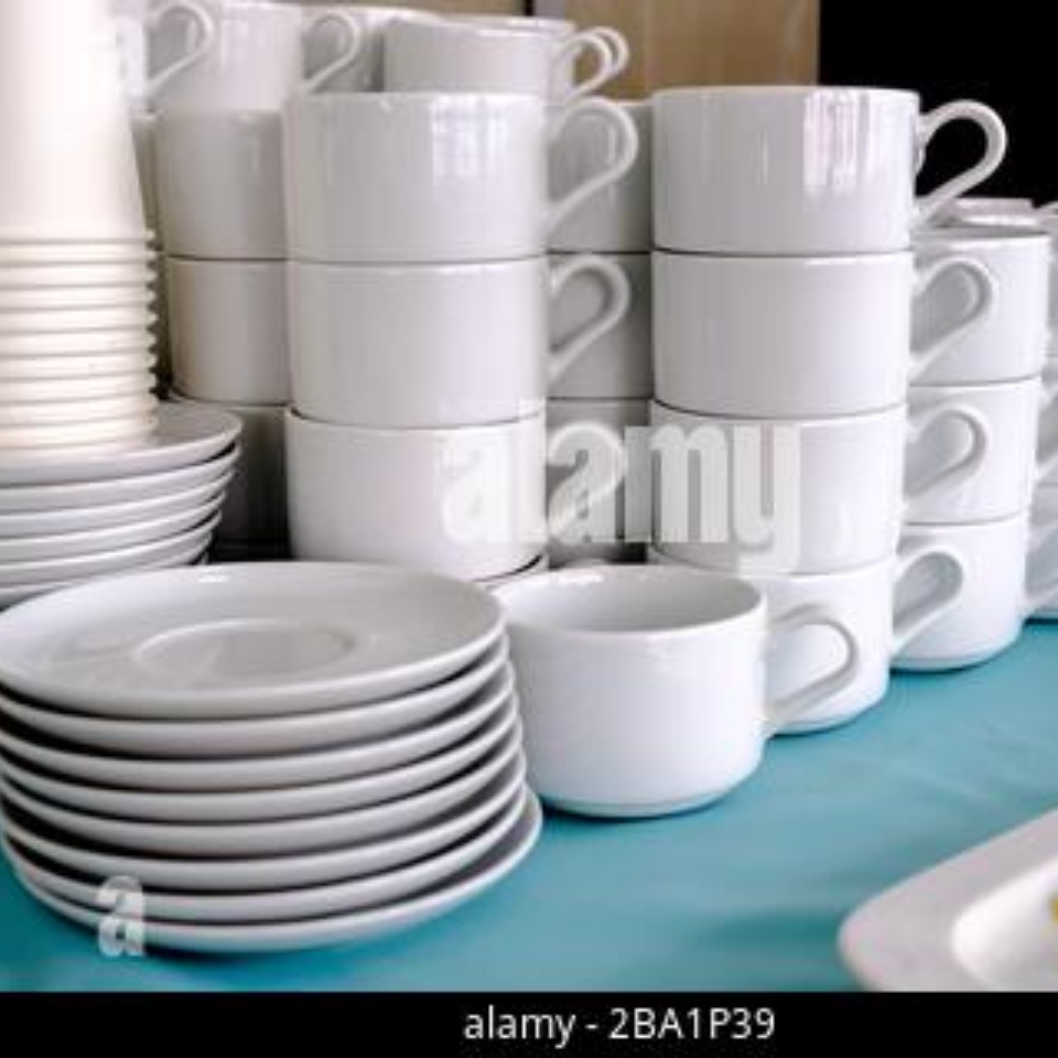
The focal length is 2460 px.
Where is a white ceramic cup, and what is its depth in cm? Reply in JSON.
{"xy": [652, 686], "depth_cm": 75.6}
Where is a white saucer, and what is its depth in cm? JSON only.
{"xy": [249, 871], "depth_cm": 67.3}
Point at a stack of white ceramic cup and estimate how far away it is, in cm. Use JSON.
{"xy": [798, 362], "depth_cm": 82.5}
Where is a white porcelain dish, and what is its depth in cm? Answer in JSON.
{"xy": [239, 643], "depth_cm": 75.5}
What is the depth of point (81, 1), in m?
0.805
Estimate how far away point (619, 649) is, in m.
0.752
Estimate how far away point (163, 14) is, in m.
0.924
